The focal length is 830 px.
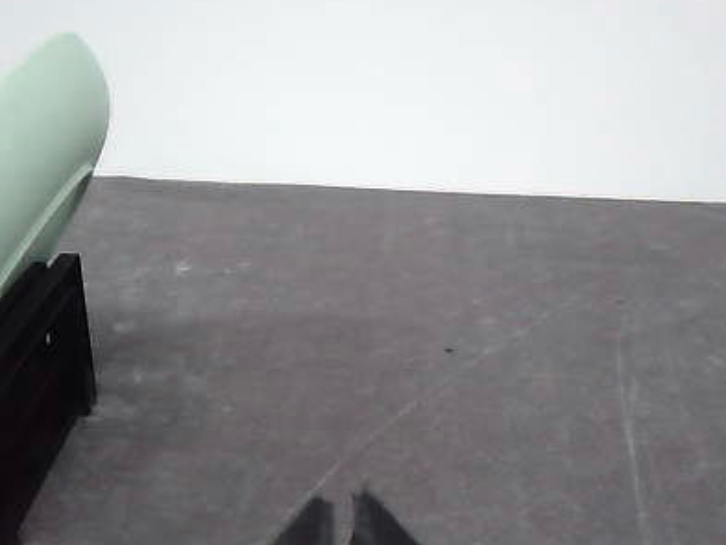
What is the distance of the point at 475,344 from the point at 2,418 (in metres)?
0.264

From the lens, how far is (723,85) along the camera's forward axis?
698 millimetres

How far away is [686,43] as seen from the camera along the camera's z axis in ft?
2.249

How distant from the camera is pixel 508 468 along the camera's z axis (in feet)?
1.211

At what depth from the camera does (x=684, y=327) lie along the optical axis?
19.95 inches

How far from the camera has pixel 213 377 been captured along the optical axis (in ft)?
1.403

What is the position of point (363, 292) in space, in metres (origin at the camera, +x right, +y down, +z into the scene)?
(0.000, 0.013, 0.531)

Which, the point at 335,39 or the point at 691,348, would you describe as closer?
the point at 691,348

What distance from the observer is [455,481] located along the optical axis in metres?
0.359

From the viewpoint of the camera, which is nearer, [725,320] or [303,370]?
[303,370]

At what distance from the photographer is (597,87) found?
2.291 ft

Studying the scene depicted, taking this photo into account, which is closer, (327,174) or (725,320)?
(725,320)

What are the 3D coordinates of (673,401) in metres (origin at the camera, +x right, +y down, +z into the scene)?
(0.158, 0.066, 0.428)

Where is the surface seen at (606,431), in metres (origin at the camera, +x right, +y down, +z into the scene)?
(0.117, 0.076, 0.400)

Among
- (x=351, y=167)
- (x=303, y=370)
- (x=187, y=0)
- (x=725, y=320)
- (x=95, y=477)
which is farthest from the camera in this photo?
(x=351, y=167)

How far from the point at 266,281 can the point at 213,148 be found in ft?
0.711

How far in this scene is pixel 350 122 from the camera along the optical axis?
0.708 meters

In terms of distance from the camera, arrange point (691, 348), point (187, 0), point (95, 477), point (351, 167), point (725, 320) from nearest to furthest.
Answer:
1. point (95, 477)
2. point (691, 348)
3. point (725, 320)
4. point (187, 0)
5. point (351, 167)

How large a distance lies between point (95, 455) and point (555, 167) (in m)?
0.489

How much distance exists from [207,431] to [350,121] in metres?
0.386

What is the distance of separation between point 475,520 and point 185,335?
8.20 inches

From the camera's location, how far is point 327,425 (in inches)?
15.48

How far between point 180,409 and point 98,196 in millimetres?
326
